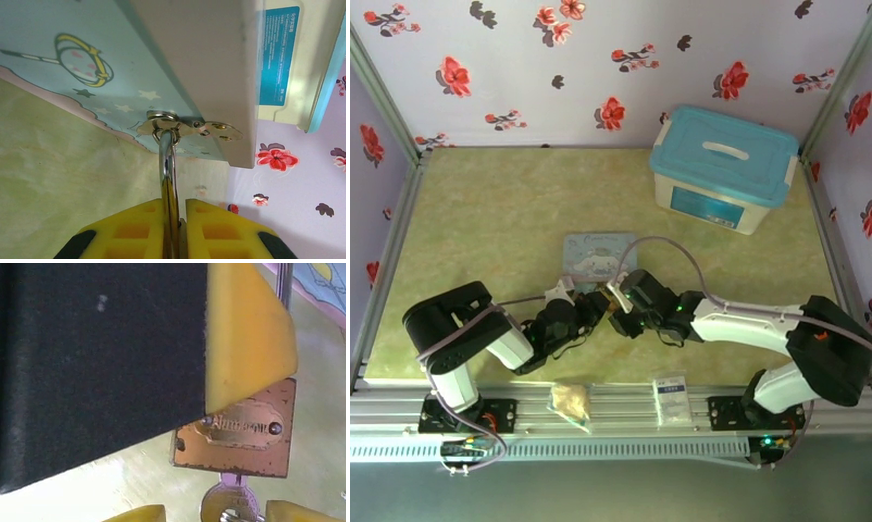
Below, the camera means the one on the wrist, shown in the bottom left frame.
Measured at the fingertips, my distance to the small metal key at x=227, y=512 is 0.4 cm.
